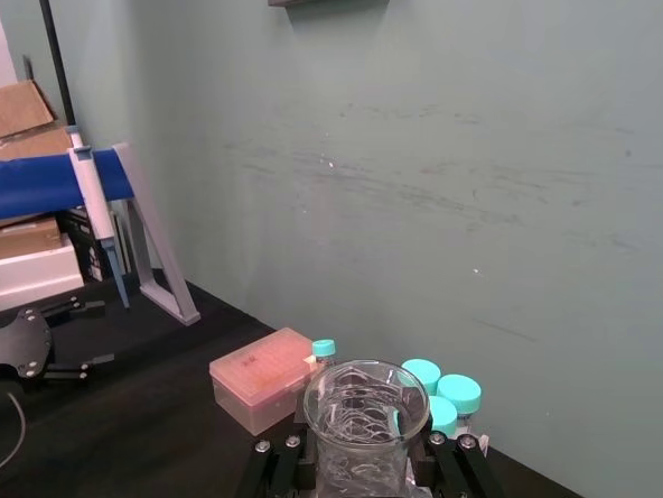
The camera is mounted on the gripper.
Between the spot at (x=438, y=264) and the spot at (x=190, y=9), the object deeper in the scene is the spot at (x=190, y=9).
Comparing the spot at (x=276, y=245) with the spot at (x=403, y=54), the object at greater depth is the spot at (x=276, y=245).
The spot at (x=131, y=93) sits 55.2in from the camera.
The distance between the lens and the spot at (x=33, y=14) is 73.2in.
distance from the spot at (x=276, y=245) to the spot at (x=33, y=14) is roughly 67.0in
The camera depth at the spot at (x=437, y=346) is 32.2in.
Measured point to point, the spot at (x=438, y=264) and the spot at (x=437, y=346) are 6.3in apart.
